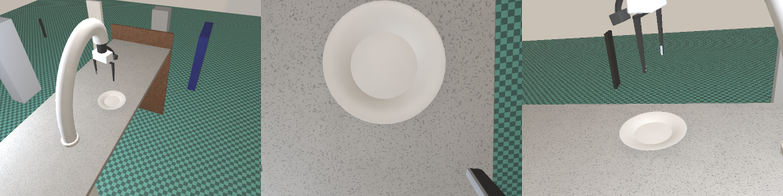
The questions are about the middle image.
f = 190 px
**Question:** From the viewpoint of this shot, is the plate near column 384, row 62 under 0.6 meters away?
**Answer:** Yes.

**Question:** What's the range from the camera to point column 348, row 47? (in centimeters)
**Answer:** 26.4 centimeters.

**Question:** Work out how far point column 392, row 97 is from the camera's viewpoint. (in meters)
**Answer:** 0.292 meters.

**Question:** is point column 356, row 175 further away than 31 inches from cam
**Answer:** No.

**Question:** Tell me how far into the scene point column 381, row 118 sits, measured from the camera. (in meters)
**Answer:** 0.292 meters.

